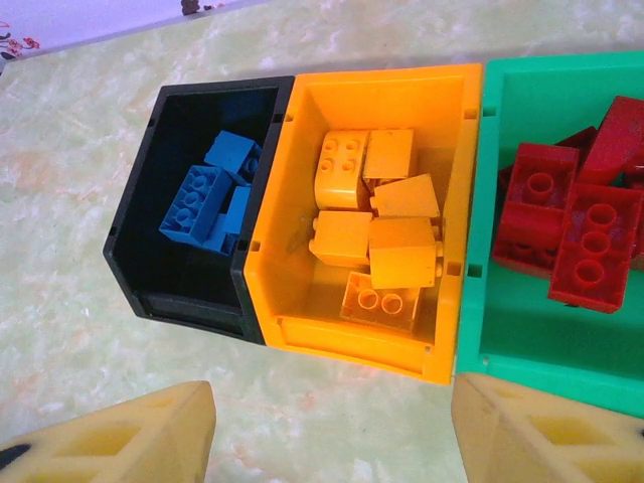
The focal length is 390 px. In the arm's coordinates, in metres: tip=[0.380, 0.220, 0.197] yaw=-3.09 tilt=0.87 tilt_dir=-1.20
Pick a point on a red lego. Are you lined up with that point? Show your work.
Red lego: at (589, 279)
Going straight down, the gripper lands at: (429, 394)
Offset right in the picture: about 0.093 m
Offset up in the picture: about 0.053 m
Picture right, in the arm's axes = (cos(yaw), sin(yaw)) = (cos(-3.09), sin(-3.09)) = (-0.999, -0.052)
Picture up, in the arm's axes = (-sin(yaw), cos(yaw)) = (0.052, -0.999)
Move = offset right * picture right + offset up * picture up = 0.093 * (-0.999, -0.052) + 0.053 * (0.052, -0.999) = (-0.090, -0.058) m
New position = tip + move = (0.380, 0.220) + (-0.090, -0.058) = (0.290, 0.162) m
Length of the move = sqrt((-0.090)^2 + (-0.058)^2) = 0.107 m
Lined up (within 0.02 m)? 0.107 >= 0.02, so no
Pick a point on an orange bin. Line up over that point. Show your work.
Orange bin: at (296, 291)
Going straight down, the gripper lands at: (429, 394)
Offset right in the picture: about -0.079 m
Offset up in the picture: about 0.070 m
Picture right, in the arm's axes = (cos(yaw), sin(yaw)) = (cos(-3.09), sin(-3.09)) = (-0.999, -0.052)
Picture up, in the arm's axes = (-sin(yaw), cos(yaw)) = (0.052, -0.999)
Move = offset right * picture right + offset up * picture up = -0.079 * (-0.999, -0.052) + 0.070 * (0.052, -0.999) = (0.083, -0.066) m
New position = tip + move = (0.380, 0.220) + (0.083, -0.066) = (0.463, 0.154) m
Length of the move = sqrt(0.083^2 + (-0.066)^2) = 0.106 m
Lined up to begin with (within 0.02 m)? 0.106 >= 0.02, so no
